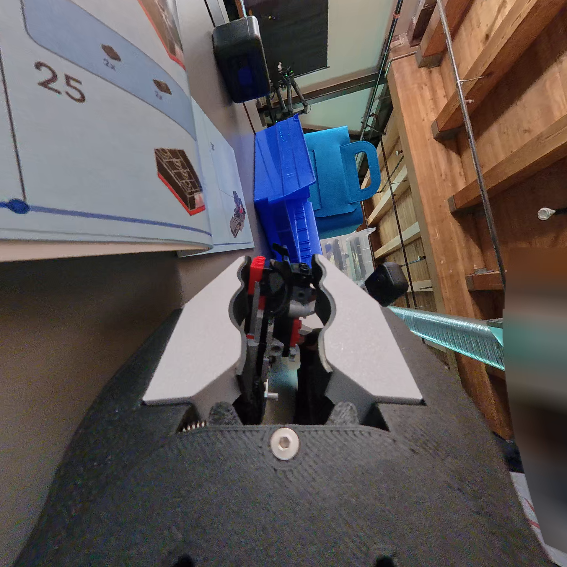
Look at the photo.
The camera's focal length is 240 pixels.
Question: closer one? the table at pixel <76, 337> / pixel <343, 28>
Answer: the table at pixel <76, 337>

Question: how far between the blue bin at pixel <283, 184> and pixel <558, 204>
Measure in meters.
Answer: 3.50m

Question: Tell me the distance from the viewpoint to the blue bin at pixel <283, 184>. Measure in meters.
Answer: 0.38m

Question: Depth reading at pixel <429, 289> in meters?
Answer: 4.76m

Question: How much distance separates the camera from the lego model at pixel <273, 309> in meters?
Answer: 0.13m

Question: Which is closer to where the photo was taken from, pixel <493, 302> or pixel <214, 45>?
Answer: pixel <214, 45>

